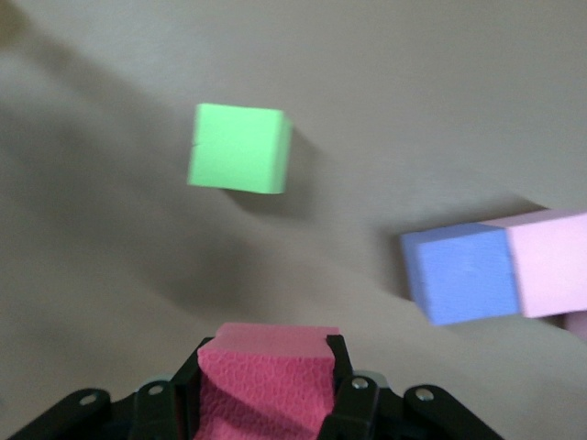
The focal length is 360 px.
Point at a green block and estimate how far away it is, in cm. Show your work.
Location: (241, 142)
Edge pixels: (235, 189), (245, 108)
Apparent size = sqrt((245 - 235)**2 + (189 - 108)**2) = 82 px
Physical size ~ 5.6 cm
Depth = focal length * physical size / apparent size = 360 * 5.6 / 82 = 24.6 cm
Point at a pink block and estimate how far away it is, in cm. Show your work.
Location: (268, 389)
Edge pixels: (202, 381), (332, 385)
Apparent size = sqrt((332 - 202)**2 + (385 - 381)**2) = 130 px
Physical size ~ 4.7 cm
Depth = focal length * physical size / apparent size = 360 * 4.7 / 130 = 13.0 cm
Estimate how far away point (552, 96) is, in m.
0.27
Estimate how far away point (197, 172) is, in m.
0.25
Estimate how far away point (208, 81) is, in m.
0.31
